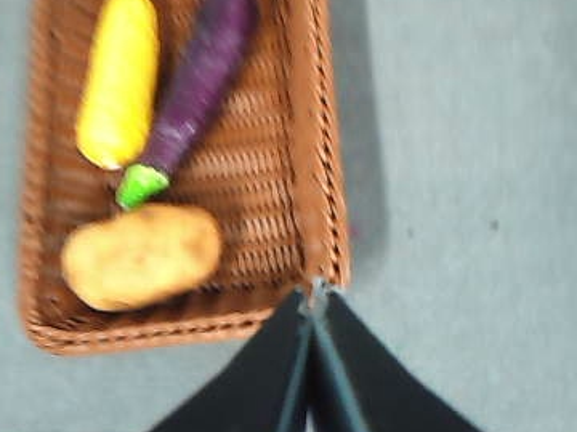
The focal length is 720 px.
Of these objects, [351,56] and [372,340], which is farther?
[351,56]

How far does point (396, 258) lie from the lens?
1.533 ft

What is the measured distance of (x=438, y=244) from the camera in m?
0.464

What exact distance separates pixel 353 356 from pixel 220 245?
0.352m

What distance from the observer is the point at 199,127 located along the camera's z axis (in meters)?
0.474

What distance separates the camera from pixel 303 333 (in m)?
0.111

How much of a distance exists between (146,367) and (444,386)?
0.626ft

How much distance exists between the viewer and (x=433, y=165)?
18.78 inches

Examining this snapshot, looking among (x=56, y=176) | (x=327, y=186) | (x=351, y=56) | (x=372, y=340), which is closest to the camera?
(x=372, y=340)

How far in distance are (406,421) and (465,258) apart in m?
0.387

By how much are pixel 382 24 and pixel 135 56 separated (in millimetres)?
174

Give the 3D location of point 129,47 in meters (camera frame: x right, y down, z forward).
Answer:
(-0.106, -0.113, 0.481)

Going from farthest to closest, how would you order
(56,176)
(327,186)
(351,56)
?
(351,56) > (56,176) > (327,186)

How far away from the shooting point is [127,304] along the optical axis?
1.436 feet

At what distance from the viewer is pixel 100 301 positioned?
1.425 ft

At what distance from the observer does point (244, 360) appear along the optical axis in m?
0.100

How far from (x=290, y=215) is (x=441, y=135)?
115 mm

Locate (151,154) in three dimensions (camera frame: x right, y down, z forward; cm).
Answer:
(-8.8, -4.0, 46.6)

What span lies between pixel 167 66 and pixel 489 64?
0.753 ft

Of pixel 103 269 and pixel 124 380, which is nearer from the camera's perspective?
pixel 103 269

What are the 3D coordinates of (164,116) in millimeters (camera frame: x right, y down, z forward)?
(-80, -65, 468)

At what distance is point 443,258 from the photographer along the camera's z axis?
46.2cm

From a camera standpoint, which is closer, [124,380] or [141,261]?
[141,261]
